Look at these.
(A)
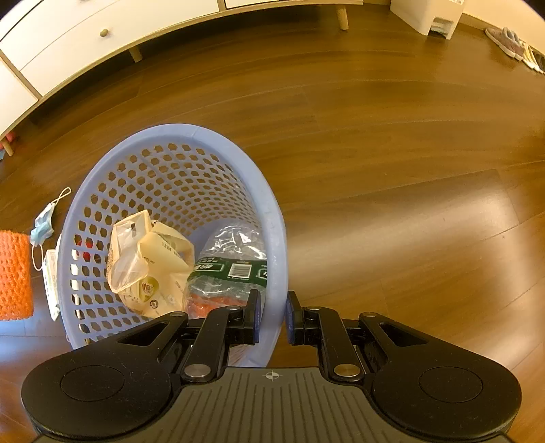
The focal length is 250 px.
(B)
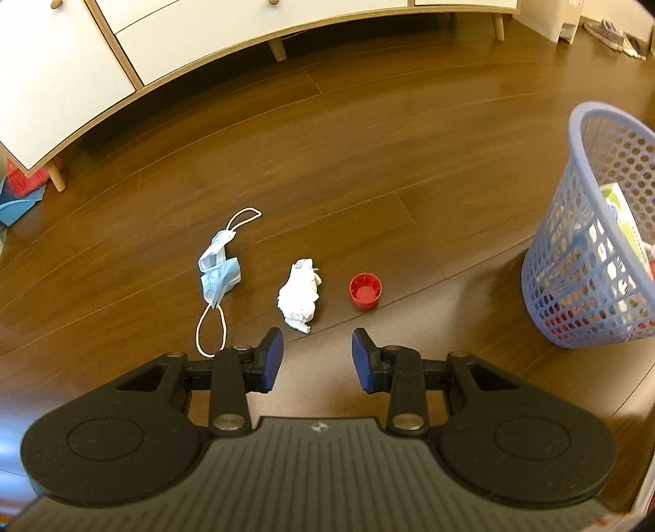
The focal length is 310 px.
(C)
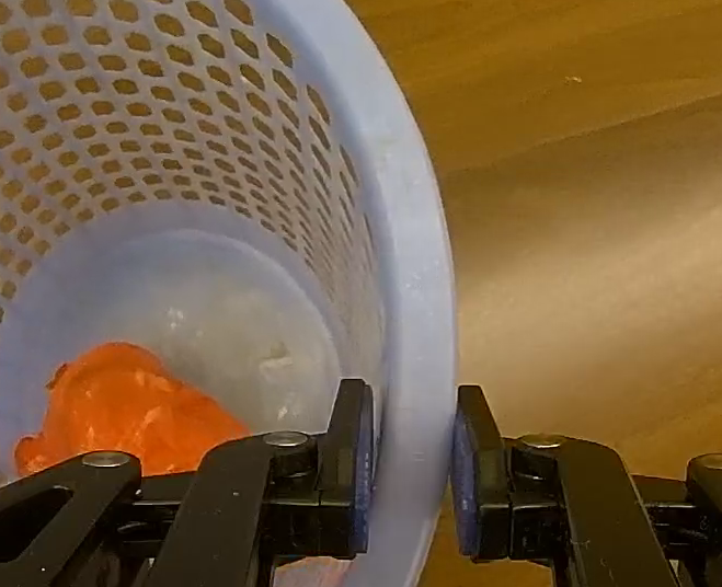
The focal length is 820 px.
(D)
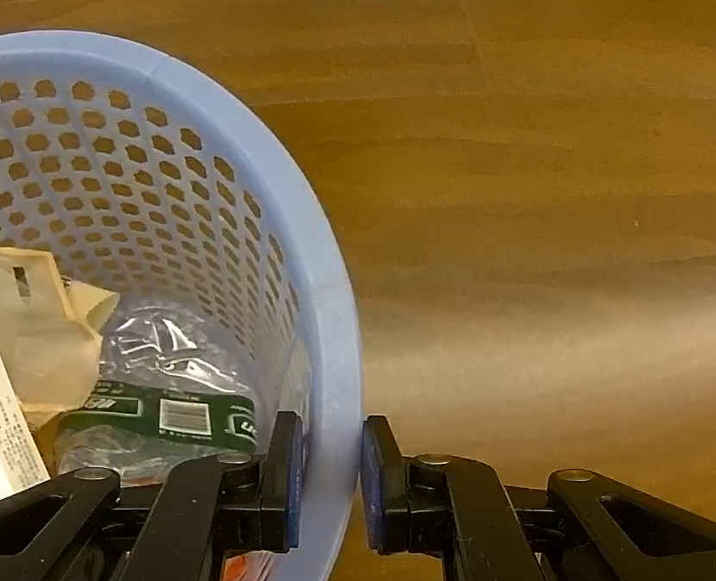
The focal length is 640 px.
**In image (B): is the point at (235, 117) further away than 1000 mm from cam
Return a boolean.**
False

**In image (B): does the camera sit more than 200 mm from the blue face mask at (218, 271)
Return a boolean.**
True

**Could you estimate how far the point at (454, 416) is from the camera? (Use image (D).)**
Approximately 378 mm.

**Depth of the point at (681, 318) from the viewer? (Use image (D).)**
Approximately 412 mm.

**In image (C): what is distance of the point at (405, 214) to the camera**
Approximately 129 mm.

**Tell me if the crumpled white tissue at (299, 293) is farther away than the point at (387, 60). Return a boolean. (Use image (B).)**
False

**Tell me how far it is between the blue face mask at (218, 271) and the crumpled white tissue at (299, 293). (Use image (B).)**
Approximately 93 mm.

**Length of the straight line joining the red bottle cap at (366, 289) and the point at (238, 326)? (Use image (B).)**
Approximately 157 mm.

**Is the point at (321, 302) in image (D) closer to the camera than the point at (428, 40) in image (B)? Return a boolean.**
True

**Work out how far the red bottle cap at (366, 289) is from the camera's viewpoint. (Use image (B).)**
Approximately 341 mm.

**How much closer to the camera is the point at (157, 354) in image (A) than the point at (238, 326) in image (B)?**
293 mm.

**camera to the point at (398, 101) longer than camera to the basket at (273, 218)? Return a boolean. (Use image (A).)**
True

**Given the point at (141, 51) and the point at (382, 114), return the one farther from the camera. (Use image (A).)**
The point at (141, 51).

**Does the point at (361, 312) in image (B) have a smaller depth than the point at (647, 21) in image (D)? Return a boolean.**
True

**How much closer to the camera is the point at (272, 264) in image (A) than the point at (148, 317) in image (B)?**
253 mm.

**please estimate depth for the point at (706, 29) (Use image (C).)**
Approximately 416 mm.

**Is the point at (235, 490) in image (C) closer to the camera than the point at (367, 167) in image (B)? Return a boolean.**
True

